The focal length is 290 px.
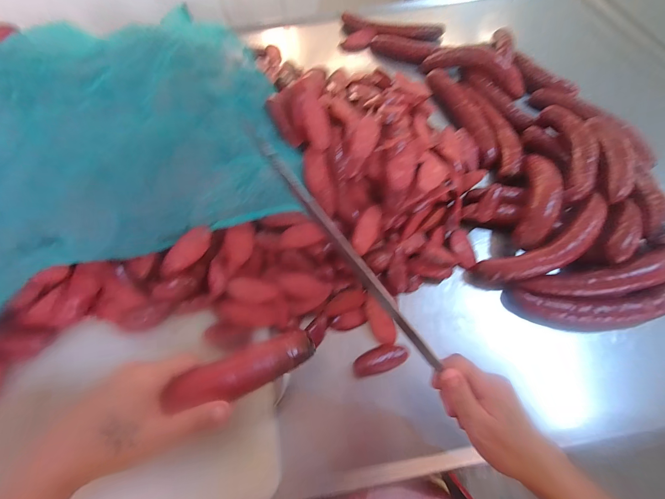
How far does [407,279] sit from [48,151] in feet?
1.77

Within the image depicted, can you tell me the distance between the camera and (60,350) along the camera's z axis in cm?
41.5

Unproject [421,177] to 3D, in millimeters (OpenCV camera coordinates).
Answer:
(137, -110, 443)

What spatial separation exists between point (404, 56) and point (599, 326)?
0.71 metres

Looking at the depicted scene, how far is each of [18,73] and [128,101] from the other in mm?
168

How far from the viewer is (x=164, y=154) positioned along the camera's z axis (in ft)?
1.34

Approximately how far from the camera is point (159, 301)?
1.406 ft

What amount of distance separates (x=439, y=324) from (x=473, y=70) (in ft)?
1.97

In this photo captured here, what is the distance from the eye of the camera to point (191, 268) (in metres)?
0.42

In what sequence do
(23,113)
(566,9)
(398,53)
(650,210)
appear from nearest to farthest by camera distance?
(23,113)
(650,210)
(398,53)
(566,9)

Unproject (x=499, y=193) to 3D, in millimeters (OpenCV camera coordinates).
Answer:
(285, -95, 490)

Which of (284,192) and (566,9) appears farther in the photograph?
(566,9)

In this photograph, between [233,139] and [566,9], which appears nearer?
[233,139]

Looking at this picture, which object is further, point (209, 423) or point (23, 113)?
point (23, 113)

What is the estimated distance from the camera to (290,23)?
71.06 inches

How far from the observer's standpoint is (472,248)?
49.1 cm

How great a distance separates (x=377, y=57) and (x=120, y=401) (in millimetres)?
875

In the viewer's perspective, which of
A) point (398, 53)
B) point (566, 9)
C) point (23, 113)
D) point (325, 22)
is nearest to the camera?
point (23, 113)

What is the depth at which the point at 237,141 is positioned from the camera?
0.42 m

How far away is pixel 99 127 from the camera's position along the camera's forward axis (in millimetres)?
400

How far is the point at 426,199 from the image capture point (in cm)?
45.8

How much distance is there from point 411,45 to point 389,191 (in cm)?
51.5

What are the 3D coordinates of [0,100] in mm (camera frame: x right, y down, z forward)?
(-458, -205, 396)
